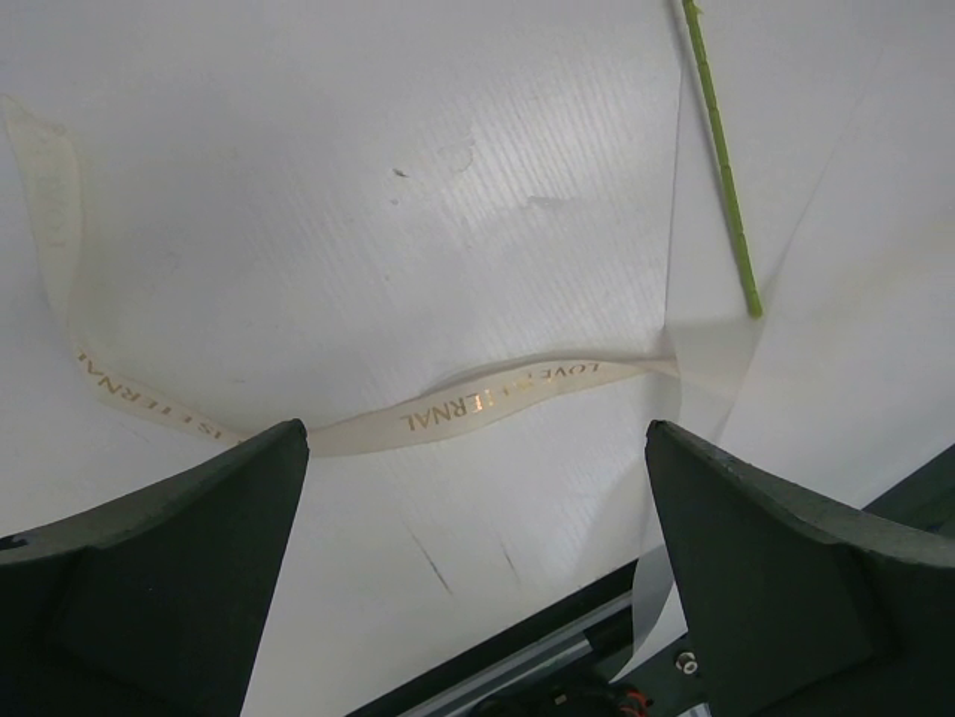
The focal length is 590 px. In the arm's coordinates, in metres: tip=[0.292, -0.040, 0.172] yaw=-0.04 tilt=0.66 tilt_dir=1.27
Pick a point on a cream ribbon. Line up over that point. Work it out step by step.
Cream ribbon: at (458, 410)
Spot straight below the gripper: (416, 326)
Gap right in the image: about 0.021 m
Gap up in the image: about -0.045 m
Image right, in the arm's axes = (cos(yaw), sin(yaw)) = (cos(-0.04), sin(-0.04)) = (0.999, -0.040)
Image up, in the arm's axes = (-sin(yaw), cos(yaw)) = (0.040, 0.999)
Move = gap right * image right + gap up * image up = 0.021 * (0.999, -0.040) + (-0.045) * (0.040, 0.999) = (0.019, -0.046) m
New position = tip + move = (0.292, -0.040) + (0.019, -0.046) = (0.311, -0.086) m
Length of the move = sqrt(0.019^2 + (-0.046)^2) = 0.050 m
Already lined up (within 0.02 m)? 0.050 >= 0.02, so no
